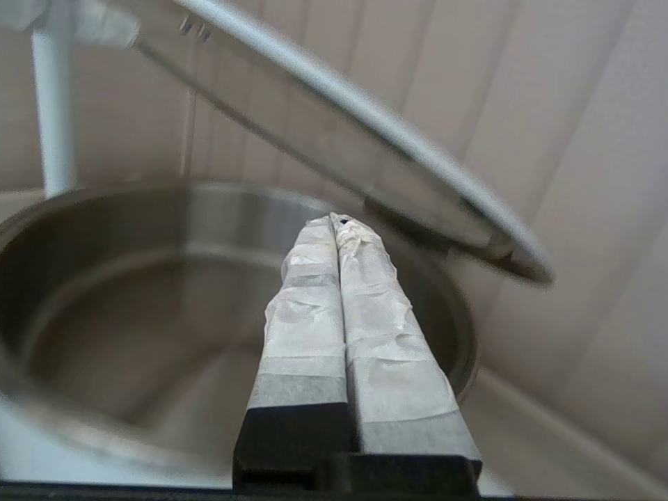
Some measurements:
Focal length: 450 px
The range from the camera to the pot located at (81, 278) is 364mm.
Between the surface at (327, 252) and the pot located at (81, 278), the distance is 326mm.
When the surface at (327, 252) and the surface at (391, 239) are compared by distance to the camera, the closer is the surface at (327, 252).
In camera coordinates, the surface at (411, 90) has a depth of 444mm.
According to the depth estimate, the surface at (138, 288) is 394mm from the camera.
